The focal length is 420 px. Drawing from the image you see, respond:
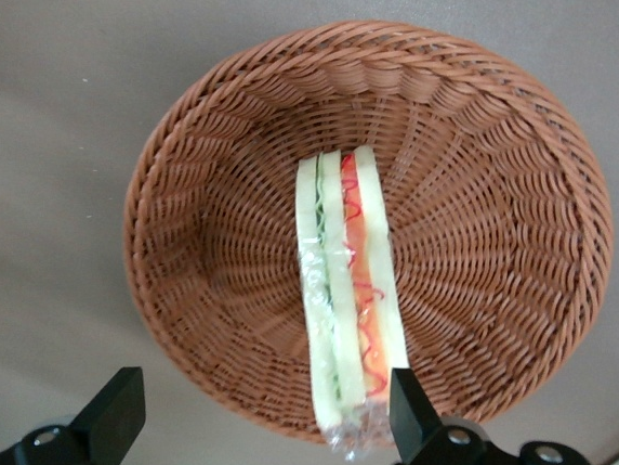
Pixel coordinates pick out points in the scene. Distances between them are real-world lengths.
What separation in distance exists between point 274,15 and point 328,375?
207mm

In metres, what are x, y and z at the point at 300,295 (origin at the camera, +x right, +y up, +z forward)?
(-0.007, -0.046, 0.309)

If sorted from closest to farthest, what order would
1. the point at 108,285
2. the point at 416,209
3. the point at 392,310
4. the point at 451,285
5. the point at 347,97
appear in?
the point at 392,310 < the point at 347,97 < the point at 416,209 < the point at 451,285 < the point at 108,285

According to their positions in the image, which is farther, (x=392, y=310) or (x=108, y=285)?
(x=108, y=285)

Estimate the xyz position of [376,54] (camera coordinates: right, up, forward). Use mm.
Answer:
(32, 85, 202)

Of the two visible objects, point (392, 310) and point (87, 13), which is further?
point (87, 13)

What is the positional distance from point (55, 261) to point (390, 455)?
1.139 ft

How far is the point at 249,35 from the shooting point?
25.5 cm

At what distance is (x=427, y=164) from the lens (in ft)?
0.867

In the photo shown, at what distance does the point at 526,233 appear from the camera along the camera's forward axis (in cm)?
27.4

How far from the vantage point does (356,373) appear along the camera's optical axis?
210mm

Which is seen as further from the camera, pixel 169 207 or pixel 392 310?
pixel 169 207

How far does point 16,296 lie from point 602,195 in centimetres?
43.4

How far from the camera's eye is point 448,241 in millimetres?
286

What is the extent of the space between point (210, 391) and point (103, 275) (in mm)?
129

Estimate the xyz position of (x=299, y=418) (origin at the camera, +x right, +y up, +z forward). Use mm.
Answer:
(-8, -145, 324)

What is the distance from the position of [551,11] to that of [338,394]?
239mm

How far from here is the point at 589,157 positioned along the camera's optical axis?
0.213 meters

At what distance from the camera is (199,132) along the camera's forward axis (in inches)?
9.40

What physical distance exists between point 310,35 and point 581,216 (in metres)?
0.171

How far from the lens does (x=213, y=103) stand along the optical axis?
220 millimetres

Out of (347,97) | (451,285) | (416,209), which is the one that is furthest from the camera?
(451,285)

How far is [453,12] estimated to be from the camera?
24.2 cm
